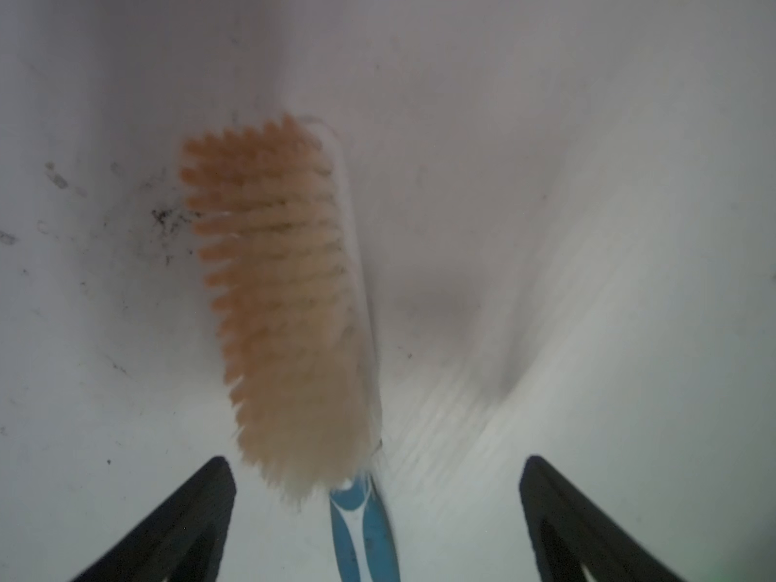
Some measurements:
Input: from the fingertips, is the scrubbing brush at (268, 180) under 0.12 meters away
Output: yes
